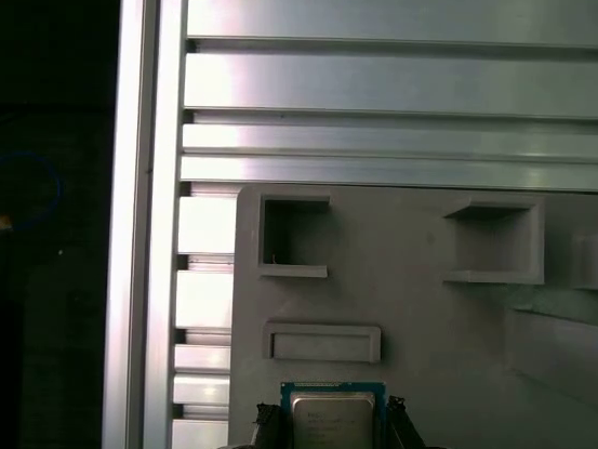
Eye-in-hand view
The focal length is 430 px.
Set the gripper width for the grey holder block @ (314, 342): how wide is it in cm?
1.8 cm
How far is the grey holder block @ (314, 342) from where the picture was taken in cm?
21.3 cm
Along whichever side is longest, how long is the grey holder block @ (314, 342) in cm?
5.8 cm
